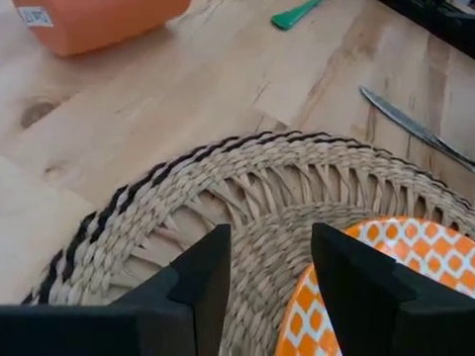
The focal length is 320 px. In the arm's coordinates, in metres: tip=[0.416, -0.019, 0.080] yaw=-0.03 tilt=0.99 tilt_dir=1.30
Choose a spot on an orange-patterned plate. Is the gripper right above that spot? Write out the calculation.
Orange-patterned plate: pixel (439, 252)
Going straight down, the gripper lands at: (211, 296)
Gap right in the image ≈ 0.151 m
Gap up in the image ≈ 0.035 m
Image right, in the arm's axes = (cos(yaw), sin(yaw)) = (cos(-0.03), sin(-0.03)) = (1.000, -0.030)
Image up, in the arm's axes = (-sin(yaw), cos(yaw)) = (0.030, 1.000)
Move = gap right · image right + gap up · image up = 0.151 · (1.000, -0.030) + 0.035 · (0.030, 1.000) = (0.152, 0.030) m
Goal = tip + move = (0.416, -0.019) + (0.152, 0.030) = (0.568, 0.011) m
Length of the move = √(0.152² + 0.030²) = 0.155 m
Lined up (within 0.02 m)? 0.155 ≥ 0.02, so no
